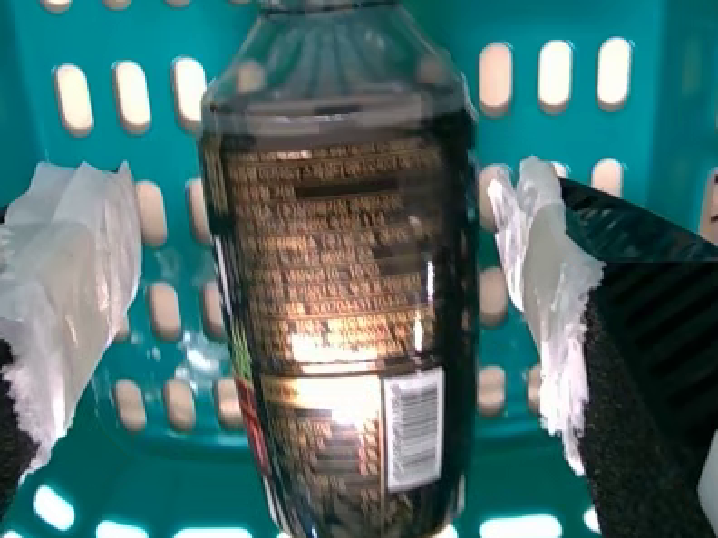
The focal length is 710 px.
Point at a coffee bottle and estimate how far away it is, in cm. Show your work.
Position in the image: (349, 236)
Edges: (209, 225), (473, 219)
Apparent size = sqrt((473 - 209)^2 + (225 - 219)^2) = 264 px
Real size ≈ 6.0 cm
Distance from the camera = focal length * real size / apparent size = 710 * 6.0 / 264 = 16.1 cm
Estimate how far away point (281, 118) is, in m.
0.15
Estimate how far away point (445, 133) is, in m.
0.15
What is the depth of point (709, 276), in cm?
9.6
